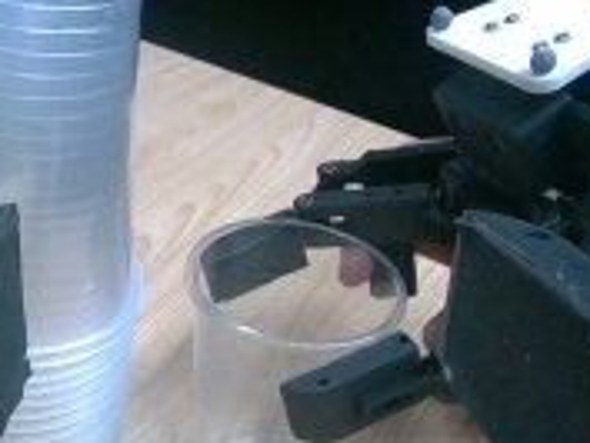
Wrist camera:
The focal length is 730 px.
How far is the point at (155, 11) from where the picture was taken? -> 1208 millimeters
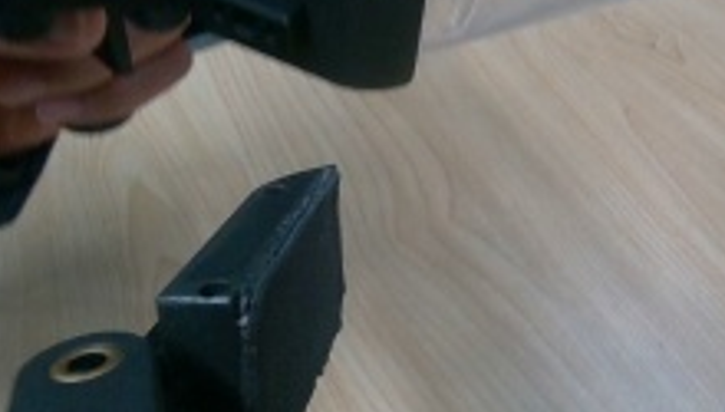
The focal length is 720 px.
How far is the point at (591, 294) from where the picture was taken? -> 276 millimeters
